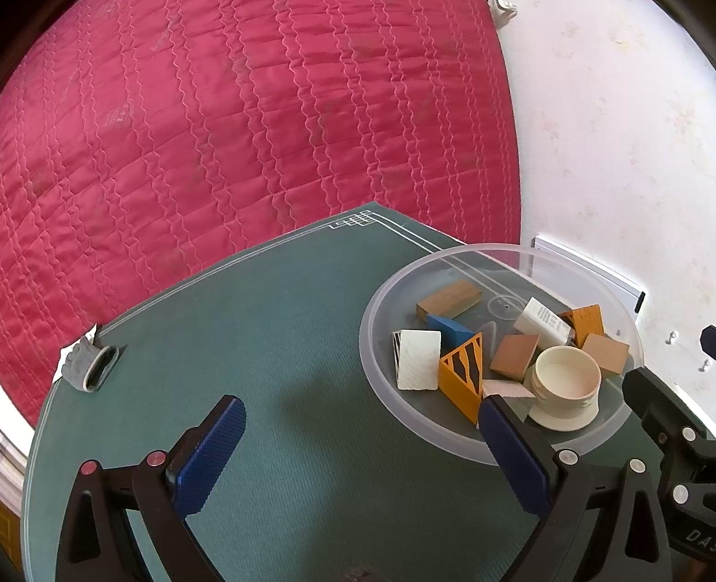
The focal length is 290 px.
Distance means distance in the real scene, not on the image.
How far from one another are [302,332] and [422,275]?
12.8 centimetres

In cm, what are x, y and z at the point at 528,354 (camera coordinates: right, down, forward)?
(11.5, 4.1, 16.4)

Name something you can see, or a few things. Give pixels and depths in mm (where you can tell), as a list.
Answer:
- clear round plastic bowl (376, 358)
- green mat (270, 358): 253 mm

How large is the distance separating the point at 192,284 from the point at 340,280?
28.7 centimetres

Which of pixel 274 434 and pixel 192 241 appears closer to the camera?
pixel 274 434

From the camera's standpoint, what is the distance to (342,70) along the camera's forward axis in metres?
0.434

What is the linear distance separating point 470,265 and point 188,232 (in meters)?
0.472

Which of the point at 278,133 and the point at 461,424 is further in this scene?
the point at 278,133

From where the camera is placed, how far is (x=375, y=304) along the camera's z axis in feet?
0.757

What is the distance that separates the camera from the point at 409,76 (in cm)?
48.0

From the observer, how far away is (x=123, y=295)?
1.396 feet

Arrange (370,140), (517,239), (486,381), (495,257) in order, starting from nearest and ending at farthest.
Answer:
1. (486,381)
2. (495,257)
3. (370,140)
4. (517,239)

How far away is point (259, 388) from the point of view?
0.224 m

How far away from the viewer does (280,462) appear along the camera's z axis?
16.3cm

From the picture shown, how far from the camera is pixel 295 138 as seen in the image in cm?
46.8

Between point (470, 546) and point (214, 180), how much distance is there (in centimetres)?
57.7

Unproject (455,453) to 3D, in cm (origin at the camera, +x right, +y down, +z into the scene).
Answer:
(4.9, 8.0, 11.9)

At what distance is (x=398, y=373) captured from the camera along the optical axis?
188 mm
